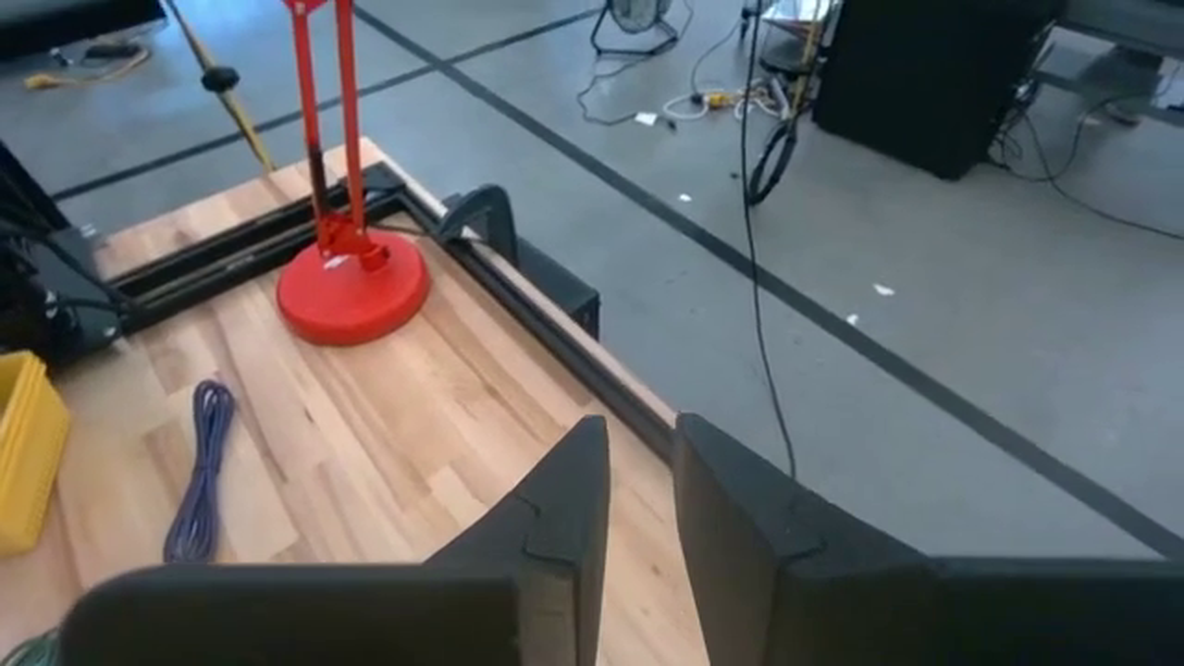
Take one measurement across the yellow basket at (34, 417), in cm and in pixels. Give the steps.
Actual size: about 15.0 cm
Edges: (34, 356), (34, 544)
Size in pixels = 544 - 356 = 188 px
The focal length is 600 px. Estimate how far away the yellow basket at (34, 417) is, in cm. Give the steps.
Depth = focal length * actual size / size in pixels = 600 * 15.0 / 188 = 47.9 cm
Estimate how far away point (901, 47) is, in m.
1.999
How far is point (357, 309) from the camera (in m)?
0.568
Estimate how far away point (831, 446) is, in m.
1.446
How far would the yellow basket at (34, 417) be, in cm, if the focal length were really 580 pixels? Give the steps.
Depth = focal length * actual size / size in pixels = 580 * 15.0 / 188 = 46.3 cm
